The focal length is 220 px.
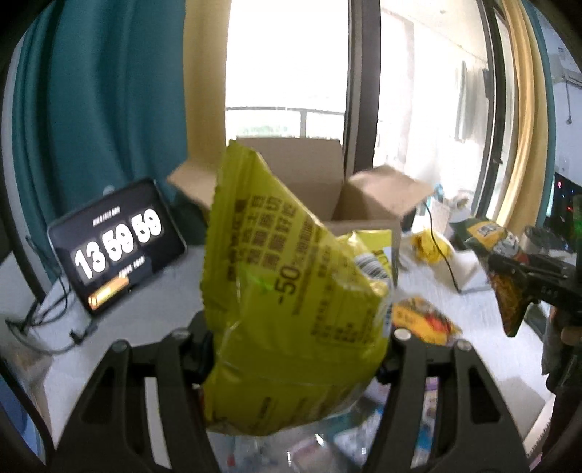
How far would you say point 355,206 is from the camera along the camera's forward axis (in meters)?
0.494

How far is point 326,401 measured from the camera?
0.226 ft

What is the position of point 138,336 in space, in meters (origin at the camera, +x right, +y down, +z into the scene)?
(-0.221, 0.147, 0.248)

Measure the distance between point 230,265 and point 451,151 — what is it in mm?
2259

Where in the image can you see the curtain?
[95,106]

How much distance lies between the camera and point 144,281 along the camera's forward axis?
1.144 feet

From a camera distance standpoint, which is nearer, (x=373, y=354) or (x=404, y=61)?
(x=373, y=354)

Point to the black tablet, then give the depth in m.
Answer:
[116,239], 0.308 m

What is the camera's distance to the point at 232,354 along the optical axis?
0.203ft

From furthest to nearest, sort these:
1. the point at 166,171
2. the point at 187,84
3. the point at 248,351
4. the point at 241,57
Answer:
the point at 241,57, the point at 166,171, the point at 187,84, the point at 248,351

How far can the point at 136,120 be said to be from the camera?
29.2 cm

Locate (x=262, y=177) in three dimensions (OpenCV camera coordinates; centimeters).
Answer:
(-0.9, -1.9, 7.1)

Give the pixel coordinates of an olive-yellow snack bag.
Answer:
[291, 298]

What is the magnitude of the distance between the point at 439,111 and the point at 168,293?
8.019 feet

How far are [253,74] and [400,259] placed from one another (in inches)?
70.61

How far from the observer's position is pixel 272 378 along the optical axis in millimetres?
62

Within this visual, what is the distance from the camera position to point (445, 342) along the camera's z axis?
21.0cm

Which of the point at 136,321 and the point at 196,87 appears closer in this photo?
the point at 136,321

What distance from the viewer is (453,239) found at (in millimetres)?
465

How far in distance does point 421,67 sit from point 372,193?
2.204 meters
